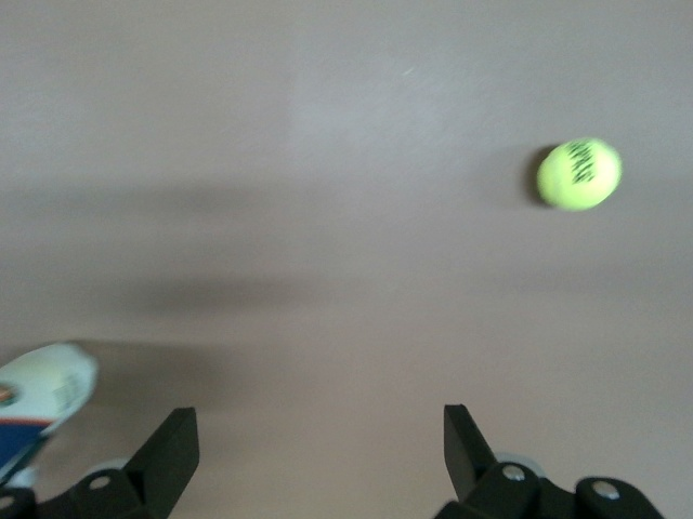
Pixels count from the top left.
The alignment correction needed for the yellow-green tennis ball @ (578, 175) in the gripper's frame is 0.223 m to the right and 0.112 m up.
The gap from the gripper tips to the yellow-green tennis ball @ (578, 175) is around 0.339 m.
